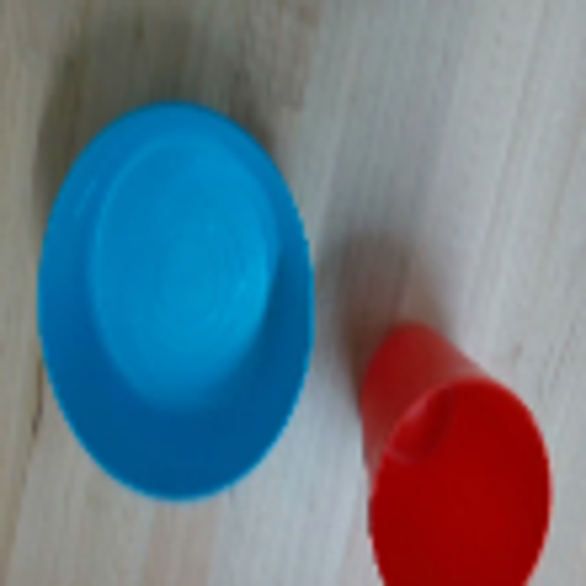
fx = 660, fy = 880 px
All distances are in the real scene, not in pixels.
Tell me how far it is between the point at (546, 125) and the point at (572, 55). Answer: 26 millimetres.
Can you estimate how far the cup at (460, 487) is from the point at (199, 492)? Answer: 123 millimetres.
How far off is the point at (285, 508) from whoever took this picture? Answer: 349 millimetres.
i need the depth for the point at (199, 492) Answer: 286 millimetres.
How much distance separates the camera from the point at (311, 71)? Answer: 308 millimetres.
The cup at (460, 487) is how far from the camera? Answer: 313 millimetres.
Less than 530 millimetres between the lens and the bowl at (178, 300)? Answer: Yes.
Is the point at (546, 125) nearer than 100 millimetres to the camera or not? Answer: No.
